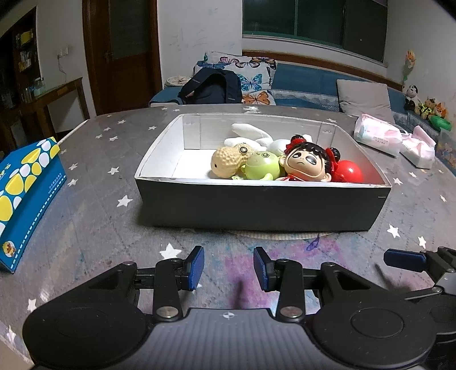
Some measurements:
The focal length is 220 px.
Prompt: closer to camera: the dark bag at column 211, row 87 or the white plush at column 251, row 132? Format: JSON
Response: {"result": "white plush"}

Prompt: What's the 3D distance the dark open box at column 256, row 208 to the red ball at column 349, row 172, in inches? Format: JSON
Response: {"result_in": 5.0}

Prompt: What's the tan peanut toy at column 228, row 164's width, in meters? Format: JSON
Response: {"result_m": 0.040}

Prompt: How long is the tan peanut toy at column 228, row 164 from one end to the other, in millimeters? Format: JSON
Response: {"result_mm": 58}

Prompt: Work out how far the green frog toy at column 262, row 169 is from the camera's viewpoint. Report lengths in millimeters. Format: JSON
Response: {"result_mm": 258}

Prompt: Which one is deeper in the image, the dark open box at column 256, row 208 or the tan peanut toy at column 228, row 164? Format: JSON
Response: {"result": "tan peanut toy"}

